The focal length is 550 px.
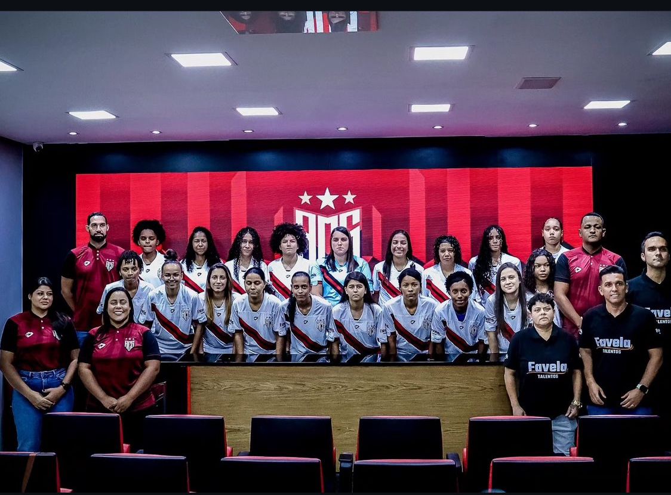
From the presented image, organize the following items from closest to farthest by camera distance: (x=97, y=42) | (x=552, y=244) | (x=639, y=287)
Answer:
(x=97, y=42) → (x=639, y=287) → (x=552, y=244)

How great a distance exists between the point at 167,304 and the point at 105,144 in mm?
2755

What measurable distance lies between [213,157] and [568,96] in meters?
4.45

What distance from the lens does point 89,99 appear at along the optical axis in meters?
5.20

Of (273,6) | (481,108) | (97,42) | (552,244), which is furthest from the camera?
(552,244)

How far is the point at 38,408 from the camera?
4.32m

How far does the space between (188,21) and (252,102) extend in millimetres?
2008

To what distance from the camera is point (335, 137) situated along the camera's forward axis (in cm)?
723

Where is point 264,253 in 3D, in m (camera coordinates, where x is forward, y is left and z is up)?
(7.27, 0.95, -0.08)

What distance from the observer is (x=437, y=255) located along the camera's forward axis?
6961mm

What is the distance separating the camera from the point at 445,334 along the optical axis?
5.29 meters

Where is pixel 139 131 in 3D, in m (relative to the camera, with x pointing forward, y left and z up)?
(6.72, 2.40, 1.42)

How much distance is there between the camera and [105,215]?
7367mm

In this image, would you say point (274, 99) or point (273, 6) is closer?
point (273, 6)

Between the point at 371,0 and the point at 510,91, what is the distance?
247cm

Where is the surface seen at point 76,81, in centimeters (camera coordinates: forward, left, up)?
(462, 218, 140)

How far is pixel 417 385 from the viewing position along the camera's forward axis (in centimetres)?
388

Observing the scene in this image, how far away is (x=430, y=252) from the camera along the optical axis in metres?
7.20

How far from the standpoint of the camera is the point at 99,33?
3.57 meters

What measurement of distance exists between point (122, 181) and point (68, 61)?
3.45m

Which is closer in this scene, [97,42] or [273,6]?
[273,6]

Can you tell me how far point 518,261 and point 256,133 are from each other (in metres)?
3.65
